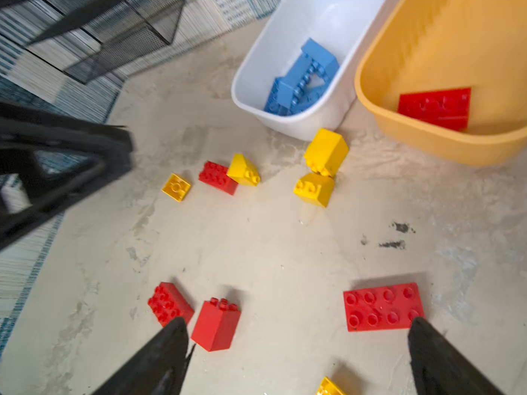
Is the yellow-orange container at (510, 34) on the right-hand or left-hand side of the white container at (336, 7) in this picture? Answer: right
Horizontal direction for moving the yellow-orange container at (510, 34) to the red lego at (378, 308)? (left/right) Answer: left
If the yellow-orange container at (510, 34) is the reference, is the white container at (336, 7) closer to the camera or farther away? Answer: farther
Seen from the camera, does the red lego at (378, 308) have to move closer or farther to get over to the white container at (336, 7)? Answer: farther
Measured from the yellow-orange container at (510, 34), is the red lego at (378, 308) up or down in the camera frame? Answer: down
In the image, going from the red lego at (378, 308) to the white container at (336, 7), is the direction up or down? Answer: up
